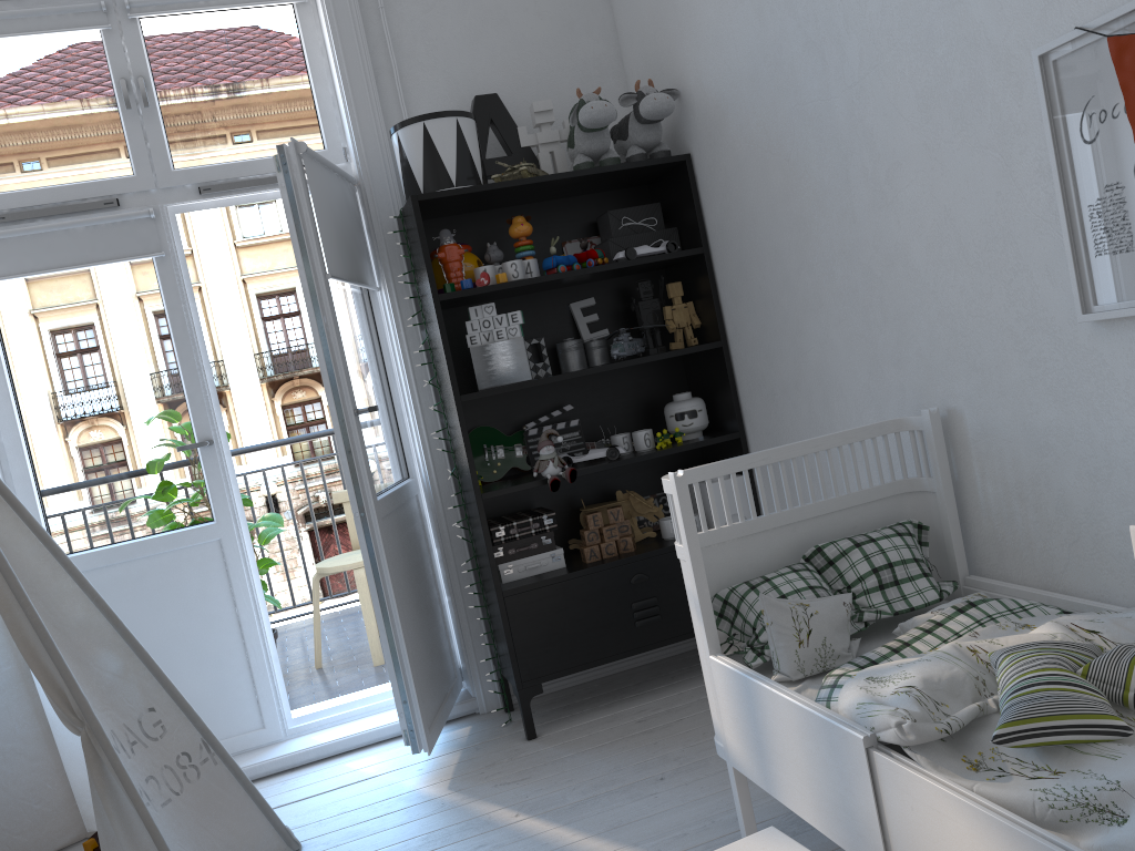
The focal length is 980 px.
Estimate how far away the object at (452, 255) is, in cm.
301.9
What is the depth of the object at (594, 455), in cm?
316.6
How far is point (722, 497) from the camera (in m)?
3.255
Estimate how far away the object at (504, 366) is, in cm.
307.6
